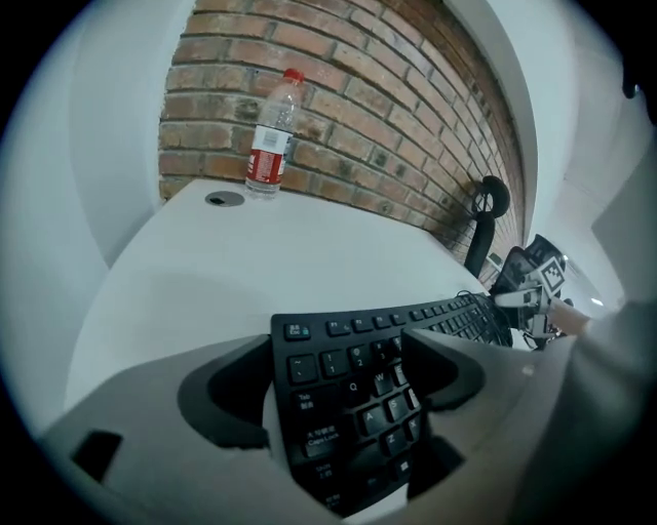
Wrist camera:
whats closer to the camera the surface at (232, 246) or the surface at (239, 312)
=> The surface at (239, 312)
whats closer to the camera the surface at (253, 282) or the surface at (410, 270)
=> The surface at (253, 282)
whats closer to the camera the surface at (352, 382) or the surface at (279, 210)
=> The surface at (352, 382)
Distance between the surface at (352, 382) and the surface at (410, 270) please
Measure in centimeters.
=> 23.5 centimeters
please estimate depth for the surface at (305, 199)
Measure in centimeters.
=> 33.7 centimeters
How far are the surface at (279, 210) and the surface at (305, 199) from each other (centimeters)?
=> 10.2 centimeters
